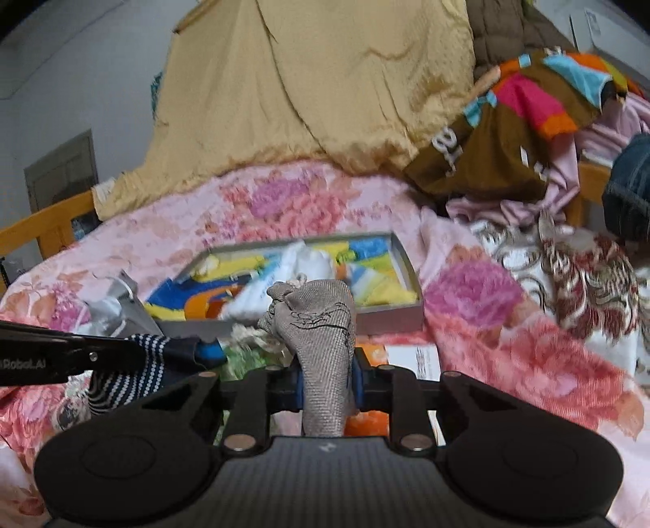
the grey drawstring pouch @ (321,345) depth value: 0.119 m.
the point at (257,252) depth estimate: 0.554 m.
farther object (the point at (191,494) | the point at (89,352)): The point at (89,352).
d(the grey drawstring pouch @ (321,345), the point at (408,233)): 0.497 m.
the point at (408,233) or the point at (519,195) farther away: The point at (408,233).
